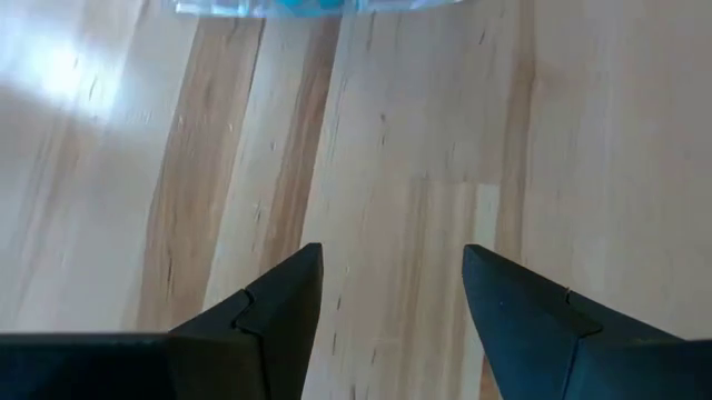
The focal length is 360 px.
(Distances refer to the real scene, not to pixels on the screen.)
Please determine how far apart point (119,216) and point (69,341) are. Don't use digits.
nineteen centimetres
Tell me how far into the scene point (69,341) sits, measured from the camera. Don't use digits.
three centimetres
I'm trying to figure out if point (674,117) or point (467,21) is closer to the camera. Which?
point (674,117)
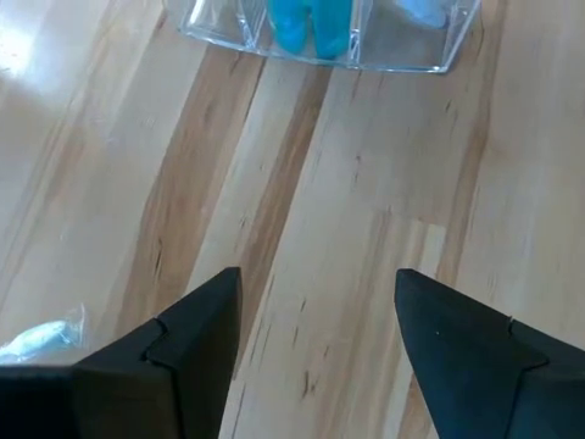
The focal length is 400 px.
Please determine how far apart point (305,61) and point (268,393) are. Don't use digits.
twenty centimetres
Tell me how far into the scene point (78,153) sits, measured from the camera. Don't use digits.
twenty-six centimetres
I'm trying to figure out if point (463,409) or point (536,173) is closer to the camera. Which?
point (463,409)
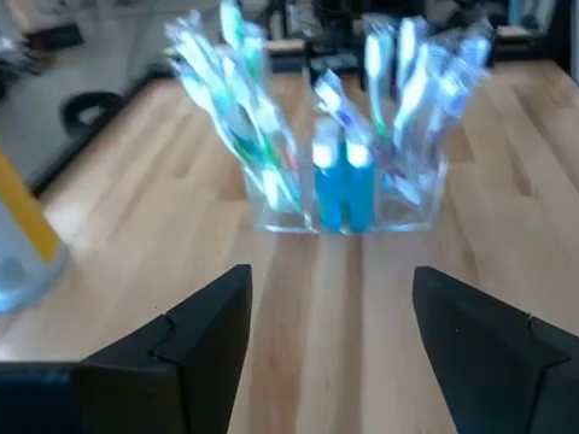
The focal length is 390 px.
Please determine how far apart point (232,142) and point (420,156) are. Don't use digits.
sixteen centimetres
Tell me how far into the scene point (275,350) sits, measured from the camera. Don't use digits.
thirty-one centimetres
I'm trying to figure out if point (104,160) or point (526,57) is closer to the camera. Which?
point (104,160)
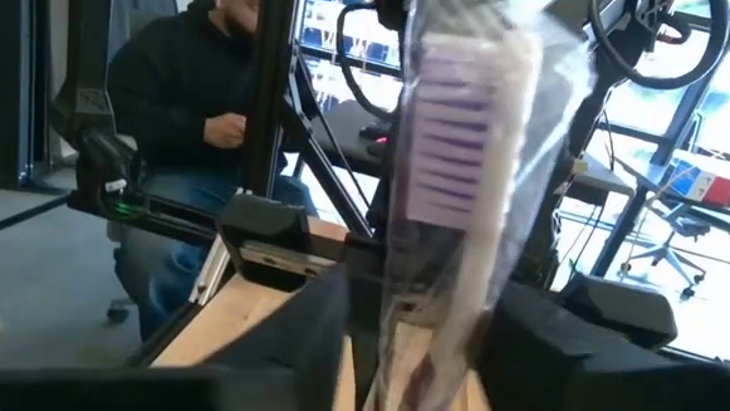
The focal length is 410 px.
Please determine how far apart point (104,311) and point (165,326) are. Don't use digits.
one hundred twenty-seven centimetres
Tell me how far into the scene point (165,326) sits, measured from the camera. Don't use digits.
forty-three centimetres
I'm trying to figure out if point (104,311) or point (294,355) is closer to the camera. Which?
point (294,355)
